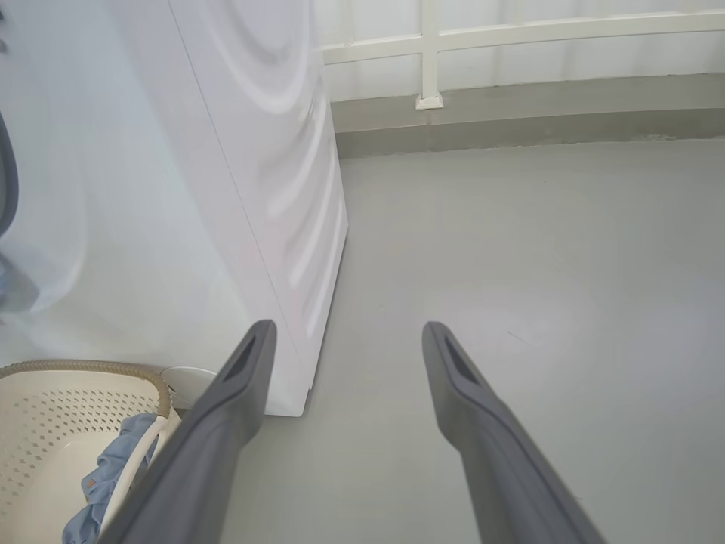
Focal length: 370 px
Camera-to-spot at pixel (247, 295) range? Report lengths in m. No need to be exact.
Answer:
Around 0.31 m
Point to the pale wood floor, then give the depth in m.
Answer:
I don't see the pale wood floor anywhere in the frame.
